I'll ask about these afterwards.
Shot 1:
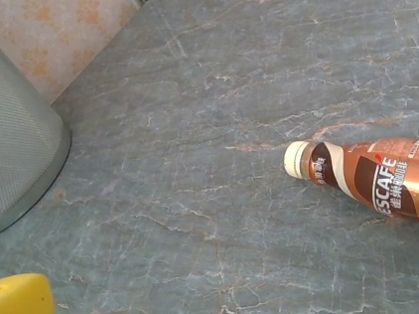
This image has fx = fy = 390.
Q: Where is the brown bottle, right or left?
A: Right
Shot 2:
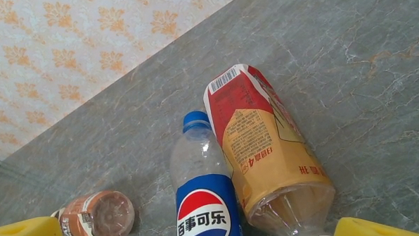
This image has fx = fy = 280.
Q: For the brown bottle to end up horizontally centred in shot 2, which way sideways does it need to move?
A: Right
